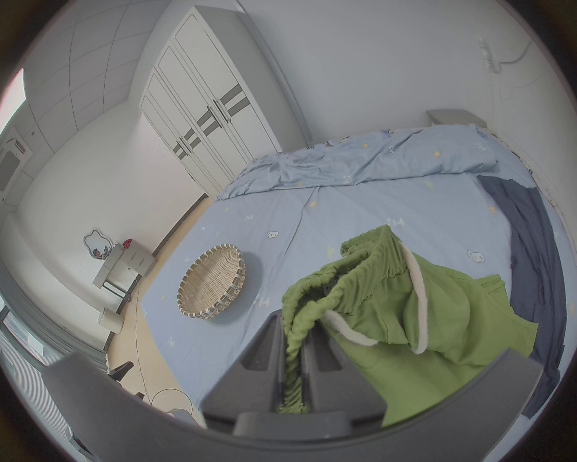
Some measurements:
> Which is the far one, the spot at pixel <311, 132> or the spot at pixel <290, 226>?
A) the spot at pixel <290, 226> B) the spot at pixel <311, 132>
B
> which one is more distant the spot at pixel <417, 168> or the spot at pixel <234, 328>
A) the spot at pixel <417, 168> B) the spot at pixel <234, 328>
A
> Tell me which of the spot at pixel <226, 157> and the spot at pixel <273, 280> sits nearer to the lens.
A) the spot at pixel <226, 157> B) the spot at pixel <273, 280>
B
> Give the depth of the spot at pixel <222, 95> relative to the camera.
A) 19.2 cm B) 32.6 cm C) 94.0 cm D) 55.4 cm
C
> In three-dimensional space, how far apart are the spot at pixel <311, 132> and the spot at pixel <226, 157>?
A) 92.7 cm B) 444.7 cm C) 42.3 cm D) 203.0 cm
A
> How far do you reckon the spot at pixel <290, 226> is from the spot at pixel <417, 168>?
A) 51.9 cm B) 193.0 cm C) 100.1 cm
A
